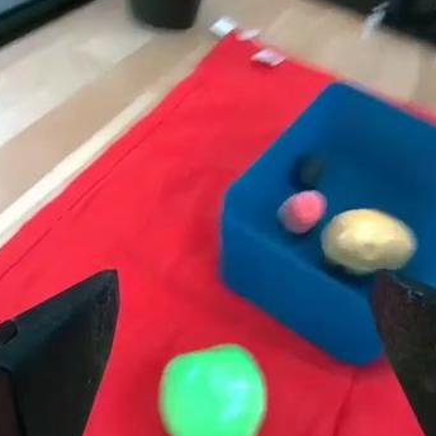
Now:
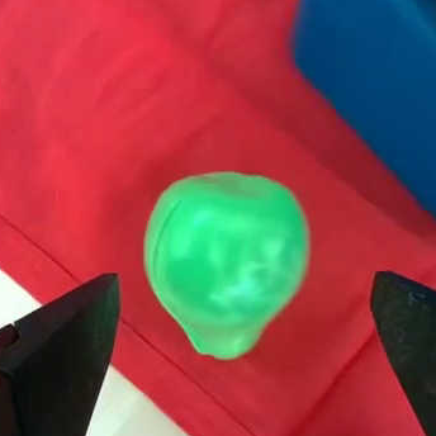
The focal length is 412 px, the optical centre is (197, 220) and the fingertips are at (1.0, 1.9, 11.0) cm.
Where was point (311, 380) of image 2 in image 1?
out of view
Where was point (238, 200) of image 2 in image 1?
[216, 354]
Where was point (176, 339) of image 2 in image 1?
out of view
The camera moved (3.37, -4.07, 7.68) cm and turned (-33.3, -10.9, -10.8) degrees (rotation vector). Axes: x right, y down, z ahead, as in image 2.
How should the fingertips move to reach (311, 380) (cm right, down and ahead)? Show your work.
Same point in image 1: out of view, so can't triangulate
Depth ~ 14.7 cm
Right of the camera = (x - centre x) * depth / focal length = (311 - 197) * 14.7 / 412 = 4.1 cm
Down from the camera = (y - centre y) * depth / focal length = (380 - 220) * 14.7 / 412 = 5.7 cm
Offset = (right, down, depth) - fingertips = (4.1, 5.7, 14.7) - (1.0, 1.9, 11.0) = (3.1, 3.8, 3.7) cm
Would the fingertips close on that exact spot? no
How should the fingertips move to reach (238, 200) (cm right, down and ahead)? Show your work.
Same point in image 1: (216, 354)
Lens distortion: small
With the camera's turn undone = (216, 354) rotated by (33.3, 10.9, 10.8) degrees = (294, 117)
Parallax in y = 117 - 200 = -83 px
Pixels from centre = 117 - 220 = -103 px
Depth = (focal length * move down - pixels from centre * move ahead) / parallax = (412 * (-4.07) - (-103) * 7.68) / (-83) = (-1676.84 - (-791.04)) / (-83) = -885.8 / (-83) = 10.7 cm
Right of the camera = (x - centre x) * depth / focal length = (238 - 197) * 10.7 / 412 = 1.1 cm
Down from the camera = (y - centre y) * depth / focal length = (200 - 220) * 10.7 / 412 = -0.5 cm
Offset = (right, down, depth) - fingertips = (1.1, -0.5, 10.7) - (1.0, 1.9, 11.0) = (0.1, -2.4, -0.3) cm
Would the fingertips close on that exact spot? no
